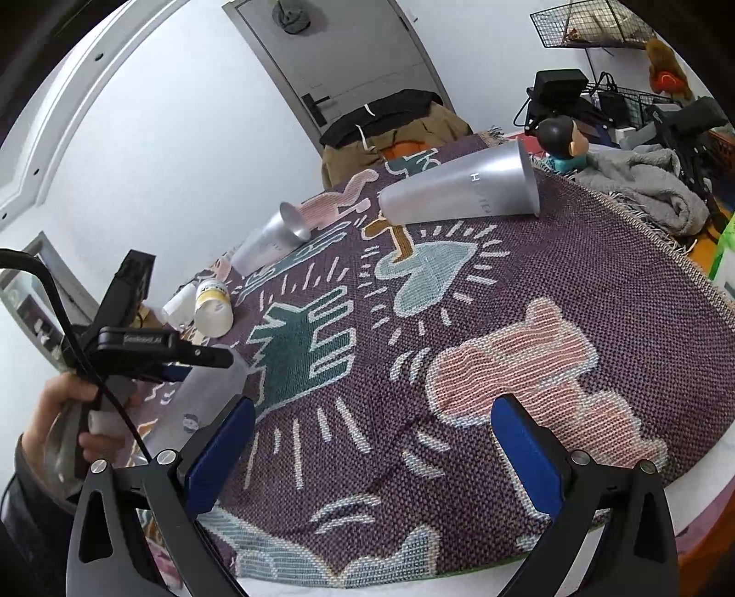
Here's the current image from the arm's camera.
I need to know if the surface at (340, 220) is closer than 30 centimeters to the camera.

No.

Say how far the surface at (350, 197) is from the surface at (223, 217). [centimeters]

158.6 centimeters.

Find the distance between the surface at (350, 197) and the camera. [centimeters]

51.5 centimeters.

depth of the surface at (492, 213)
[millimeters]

267 millimeters.

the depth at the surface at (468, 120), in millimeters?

1284 millimeters.

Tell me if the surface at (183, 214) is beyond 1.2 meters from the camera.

Yes.

